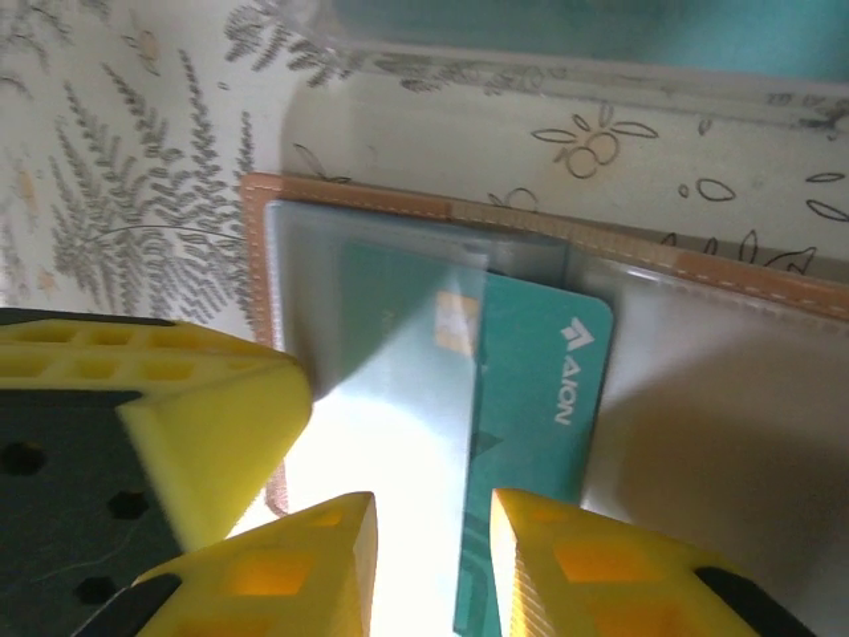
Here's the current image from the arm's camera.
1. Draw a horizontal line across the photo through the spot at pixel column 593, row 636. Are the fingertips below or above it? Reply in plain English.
In the photo, the fingertips are above the spot at pixel column 593, row 636.
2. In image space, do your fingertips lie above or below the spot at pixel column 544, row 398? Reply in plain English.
The fingertips appear below the spot at pixel column 544, row 398 in the photo.
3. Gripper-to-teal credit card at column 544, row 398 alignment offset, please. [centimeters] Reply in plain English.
The alignment correction needed for the teal credit card in the gripper's own frame is 1.9 cm right and 2.2 cm up.
